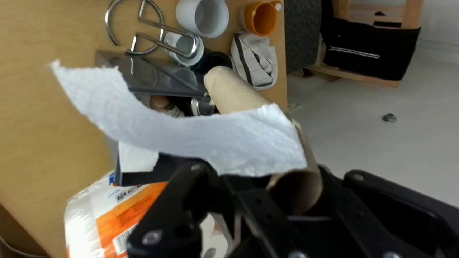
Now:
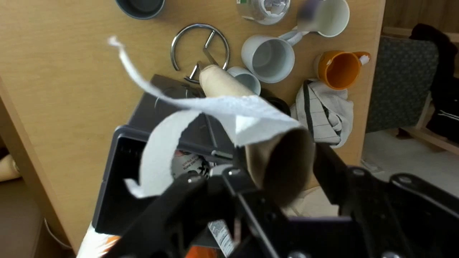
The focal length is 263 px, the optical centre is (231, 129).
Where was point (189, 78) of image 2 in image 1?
[131, 51]
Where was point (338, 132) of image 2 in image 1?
[270, 73]
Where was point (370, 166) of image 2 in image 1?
[290, 104]
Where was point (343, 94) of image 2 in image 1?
[266, 40]
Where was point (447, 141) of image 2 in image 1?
[339, 69]
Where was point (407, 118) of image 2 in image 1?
[309, 57]
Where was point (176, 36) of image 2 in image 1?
[108, 9]
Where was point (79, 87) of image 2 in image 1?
[14, 78]
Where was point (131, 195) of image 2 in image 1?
hidden
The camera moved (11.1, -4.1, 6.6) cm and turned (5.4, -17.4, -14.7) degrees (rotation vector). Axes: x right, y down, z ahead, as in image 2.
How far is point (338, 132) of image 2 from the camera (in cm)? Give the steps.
In image 1: (270, 73)
Lens distortion: small
Without the rotation = (270, 73) rotated by (-5.4, 17.4, 14.7) degrees = (368, 117)
Disparity in x = 368 - 338 = 30 px
Pixels from centre = 368 - 231 = 137 px
Depth = (focal length * move right - pixels from centre * move ahead) / disparity = (263 * 11.1 - 137 * 6.6) / 30 = (2919.3 - 904.2) / 30 = 2015.1 / 30 = 67.2 cm
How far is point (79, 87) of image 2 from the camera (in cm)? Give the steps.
In image 1: (14, 78)
Lens distortion: small
Without the rotation = (14, 78) rotated by (-5.4, 17.4, 14.7) degrees = (139, 75)
Disparity in x = 139 - 79 = 60 px
Pixels from centre = 139 - 231 = -92 px
Depth = (focal length * move right - pixels from centre * move ahead) / disparity = (263 * 11.1 - (-92) * 6.6) / 60 = (2919.3 - (-607.2)) / 60 = 3526.5 / 60 = 58.8 cm
